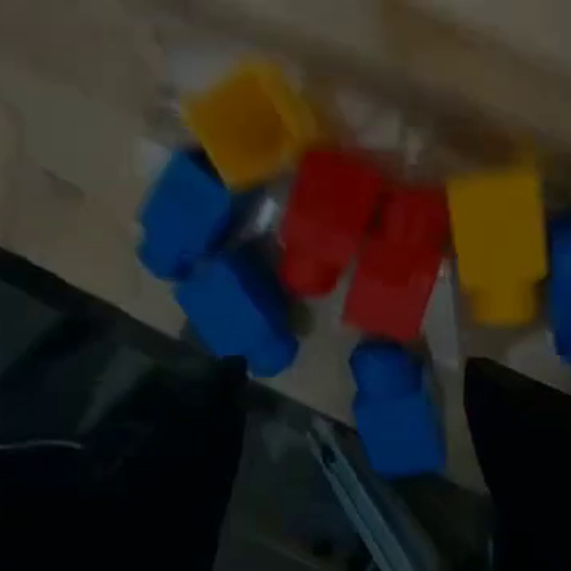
If the picture were gradually cropped from its left side, which of the yellow block at (498, 219) or the small blue block at (398, 425) would survive longer?
Answer:
the yellow block
If I put my fingers on the right side of the yellow block at (498, 219), from the camera's view, are they between the yellow block at (498, 219) and the small blue block at (398, 425)?
Answer:
no
